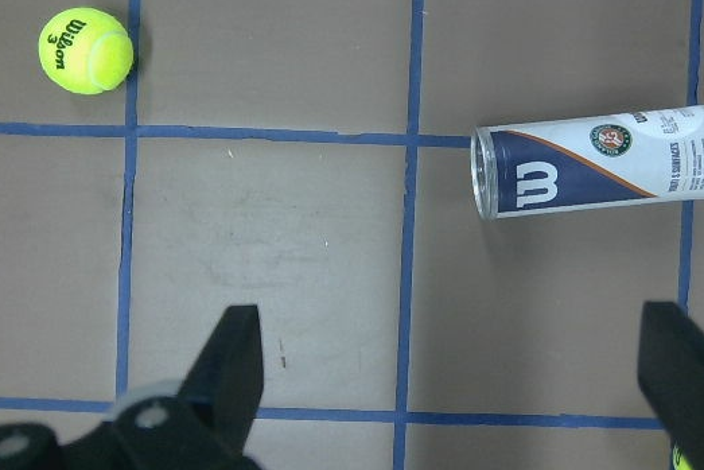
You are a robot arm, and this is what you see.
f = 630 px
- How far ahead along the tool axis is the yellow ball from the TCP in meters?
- 0.330 metres or so.
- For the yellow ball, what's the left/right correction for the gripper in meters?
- 0.260 metres to the left.
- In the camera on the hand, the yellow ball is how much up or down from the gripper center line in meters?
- The yellow ball is 0.059 metres up.
